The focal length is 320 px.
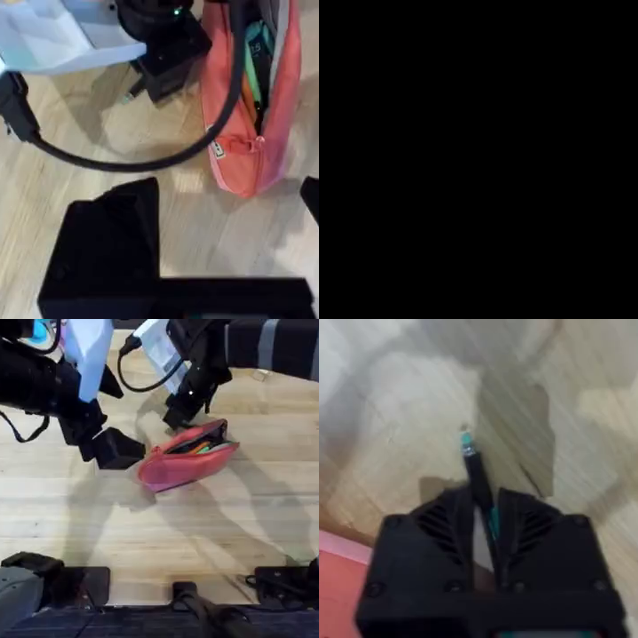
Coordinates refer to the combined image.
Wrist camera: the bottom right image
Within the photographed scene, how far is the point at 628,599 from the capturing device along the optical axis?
23.8cm

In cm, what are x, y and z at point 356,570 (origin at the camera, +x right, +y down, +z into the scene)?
(-7.2, 5.4, 19.3)

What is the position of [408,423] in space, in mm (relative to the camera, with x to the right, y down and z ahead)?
(-41, -32, 191)

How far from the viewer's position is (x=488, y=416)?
189 mm

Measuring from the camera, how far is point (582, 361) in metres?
0.18

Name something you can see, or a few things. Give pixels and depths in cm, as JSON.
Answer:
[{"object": "pen", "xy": [479, 478], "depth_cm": 19.9}]

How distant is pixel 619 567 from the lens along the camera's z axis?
0.23m

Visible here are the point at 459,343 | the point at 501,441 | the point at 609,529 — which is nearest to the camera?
the point at 459,343

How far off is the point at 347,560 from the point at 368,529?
2.9cm

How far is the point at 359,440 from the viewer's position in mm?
195

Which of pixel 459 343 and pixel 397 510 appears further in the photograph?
pixel 397 510

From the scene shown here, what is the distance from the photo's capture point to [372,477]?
0.20 m

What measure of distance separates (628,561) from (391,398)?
190mm

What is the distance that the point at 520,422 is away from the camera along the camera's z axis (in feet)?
0.62

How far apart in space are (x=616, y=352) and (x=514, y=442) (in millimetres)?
74

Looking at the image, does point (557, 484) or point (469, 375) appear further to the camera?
point (557, 484)

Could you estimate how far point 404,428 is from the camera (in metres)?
0.19

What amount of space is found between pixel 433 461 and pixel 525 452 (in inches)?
2.23
